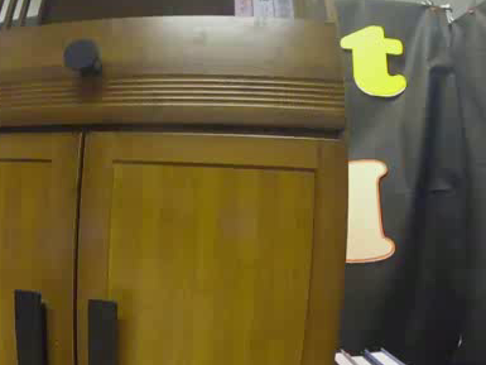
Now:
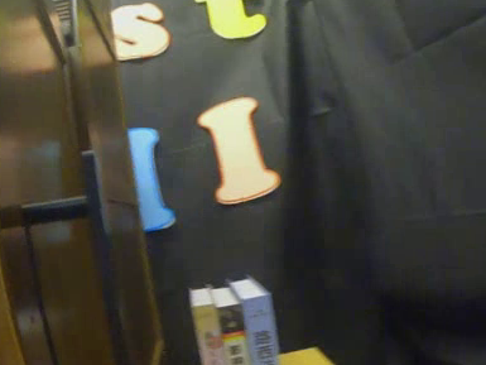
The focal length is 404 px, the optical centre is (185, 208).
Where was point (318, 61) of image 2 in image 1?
[449, 137]
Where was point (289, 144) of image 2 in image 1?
[410, 217]
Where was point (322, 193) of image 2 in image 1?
[423, 267]
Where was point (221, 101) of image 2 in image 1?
[355, 159]
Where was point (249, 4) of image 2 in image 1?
[392, 62]
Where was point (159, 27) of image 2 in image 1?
hidden
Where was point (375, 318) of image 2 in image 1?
out of view
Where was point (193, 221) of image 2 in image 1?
hidden
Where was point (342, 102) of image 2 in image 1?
[467, 185]
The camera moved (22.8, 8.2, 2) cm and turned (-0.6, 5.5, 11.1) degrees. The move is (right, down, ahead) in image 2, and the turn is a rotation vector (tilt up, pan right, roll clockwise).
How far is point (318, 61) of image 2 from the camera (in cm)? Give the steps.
Same point in image 1: (449, 137)
Lens distortion: too large to triangulate
Depth by eye ~ 95.3 cm
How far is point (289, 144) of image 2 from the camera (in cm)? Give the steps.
Same point in image 1: (410, 217)
Lens distortion: too large to triangulate
Depth by eye ~ 98.4 cm
